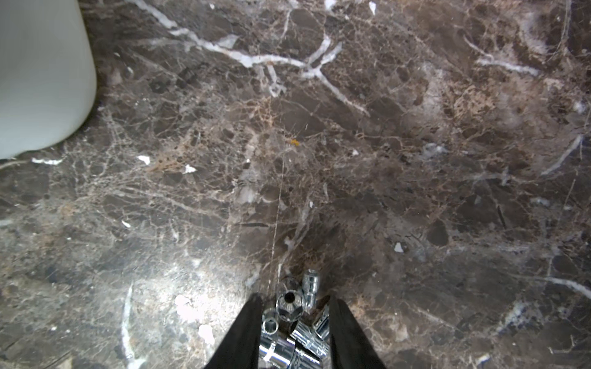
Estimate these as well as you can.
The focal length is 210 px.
Input: how far the point at <201, 19> from the point at <102, 301>
[A] 7.2 in [B] 12.6 in
Output: A
Input: What distance is the point at <102, 301> from the camera at?
[A] 5.2 in [B] 2.4 in [C] 11.2 in [D] 1.1 in
Output: A
Input: depth from camera for the point at <157, 283>
[A] 1.5 in [B] 2.8 in [C] 9.8 in [D] 5.3 in
Output: D
Input: What's the range from the camera to the point at <201, 19>?
[A] 11.5 in [B] 5.5 in [C] 24.2 in
Output: B
Input: distance camera the point at <310, 63>
[A] 5.6 in [B] 11.3 in
Output: A
Input: Check whether the distance from the camera to the point at <360, 164> exceeds 3 in.
[A] Yes [B] No
Output: A
Input: Could you estimate how far the point at <137, 32> is from the camera?
[A] 3.8 in [B] 7.6 in [C] 5.3 in
Output: C
Input: From the camera, how far is the point at <477, 301>?
[A] 5.8 in [B] 10.1 in
Output: A
